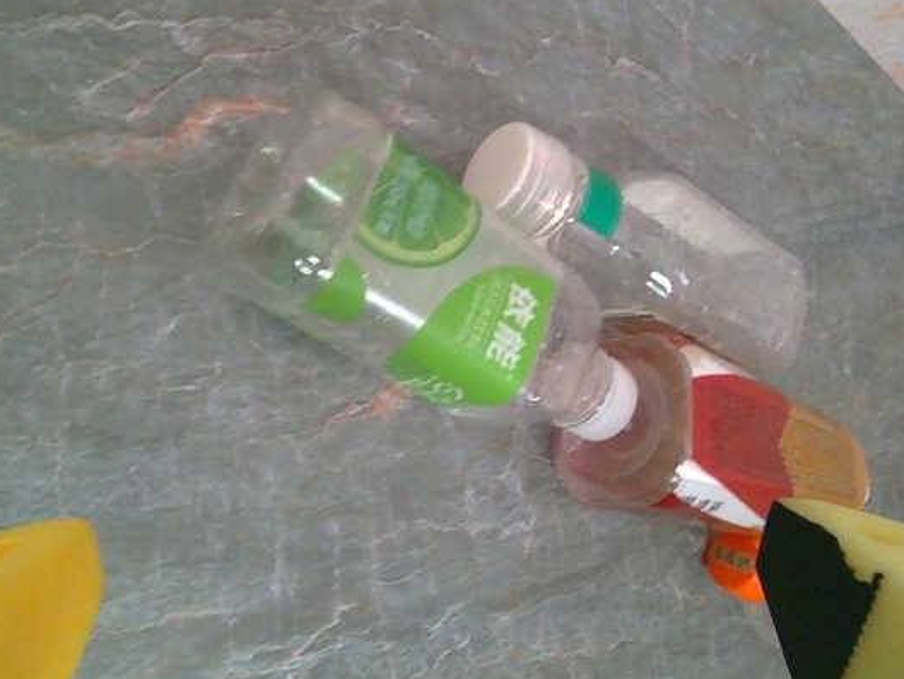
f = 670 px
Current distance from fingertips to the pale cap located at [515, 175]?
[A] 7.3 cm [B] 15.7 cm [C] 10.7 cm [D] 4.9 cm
[B]
